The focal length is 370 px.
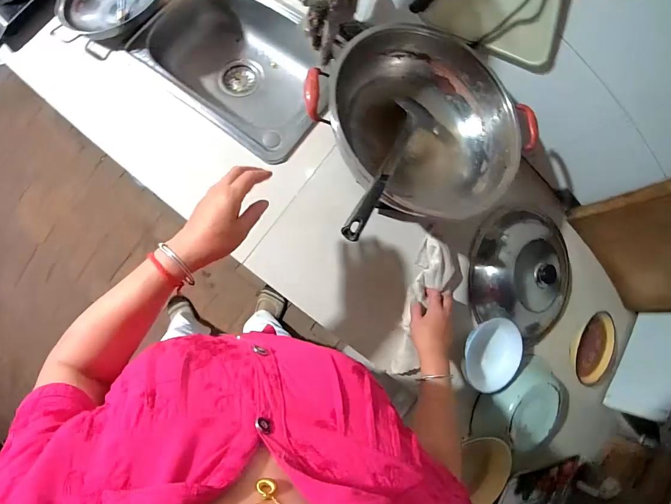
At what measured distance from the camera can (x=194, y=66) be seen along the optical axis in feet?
2.566

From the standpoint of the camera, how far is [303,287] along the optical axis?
675 millimetres

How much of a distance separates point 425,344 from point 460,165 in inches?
12.55

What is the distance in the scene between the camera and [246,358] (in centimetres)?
31.2

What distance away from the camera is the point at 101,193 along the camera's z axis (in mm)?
1232

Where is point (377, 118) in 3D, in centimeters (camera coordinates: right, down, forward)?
(7.9, -23.0, 62.2)

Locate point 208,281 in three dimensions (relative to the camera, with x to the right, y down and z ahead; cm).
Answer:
(-47.9, 11.8, 135.2)

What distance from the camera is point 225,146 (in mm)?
698

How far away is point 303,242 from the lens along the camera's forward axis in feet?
2.248

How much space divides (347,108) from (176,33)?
486 mm

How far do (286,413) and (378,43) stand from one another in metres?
0.644

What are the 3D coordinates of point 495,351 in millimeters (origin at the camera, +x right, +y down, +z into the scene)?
(344, 210, 712)

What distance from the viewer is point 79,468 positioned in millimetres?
168

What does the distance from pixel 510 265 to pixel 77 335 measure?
0.801m

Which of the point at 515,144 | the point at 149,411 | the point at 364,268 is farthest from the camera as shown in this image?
the point at 364,268

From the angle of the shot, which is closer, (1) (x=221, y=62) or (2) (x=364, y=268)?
(2) (x=364, y=268)

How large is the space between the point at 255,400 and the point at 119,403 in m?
0.107

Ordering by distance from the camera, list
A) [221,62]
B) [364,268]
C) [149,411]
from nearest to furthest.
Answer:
[149,411] → [364,268] → [221,62]

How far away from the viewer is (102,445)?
0.191 meters

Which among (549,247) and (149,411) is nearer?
(149,411)

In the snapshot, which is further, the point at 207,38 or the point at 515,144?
the point at 207,38

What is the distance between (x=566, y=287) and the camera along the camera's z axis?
80.6 centimetres

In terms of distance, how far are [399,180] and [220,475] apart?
56.1cm
